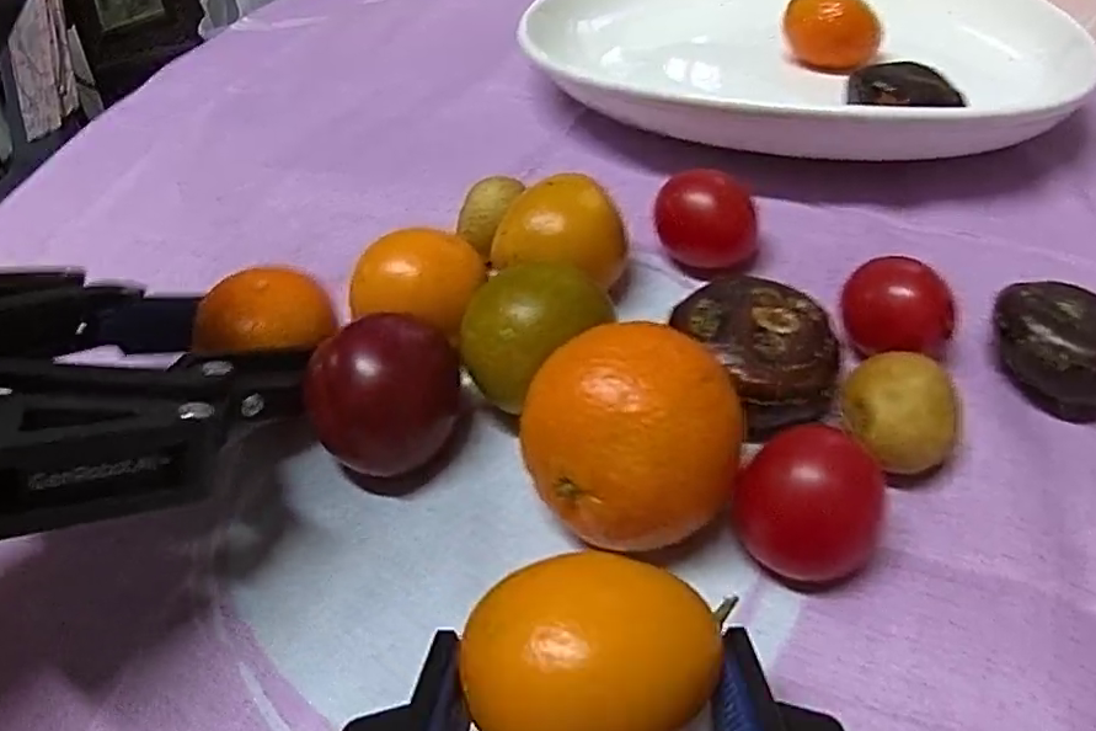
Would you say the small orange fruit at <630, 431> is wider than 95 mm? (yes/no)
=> no
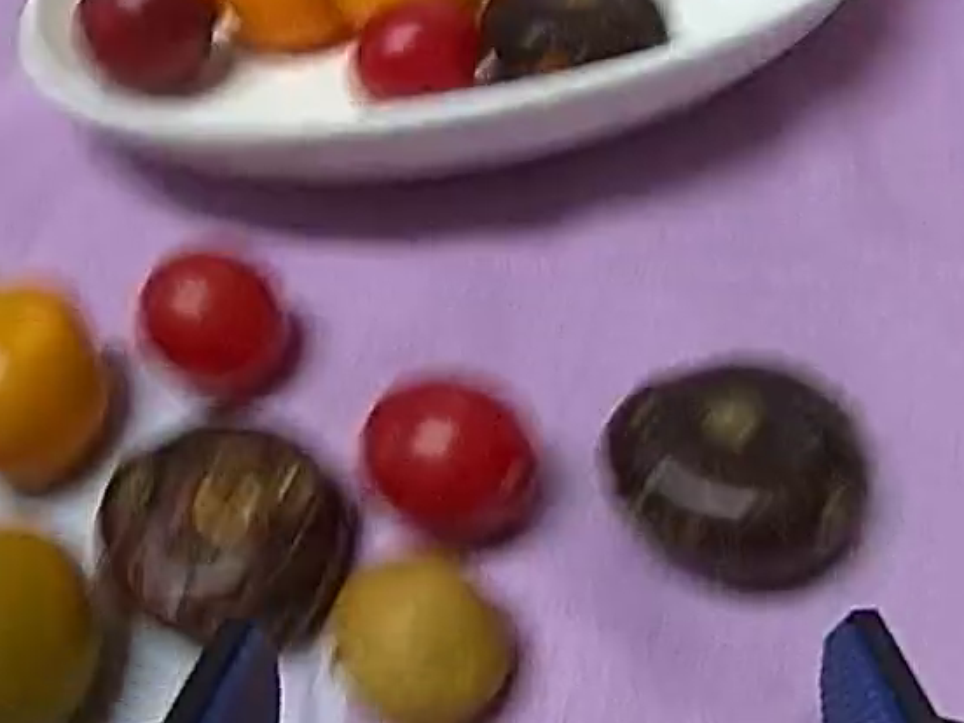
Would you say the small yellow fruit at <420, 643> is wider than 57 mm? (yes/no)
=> no
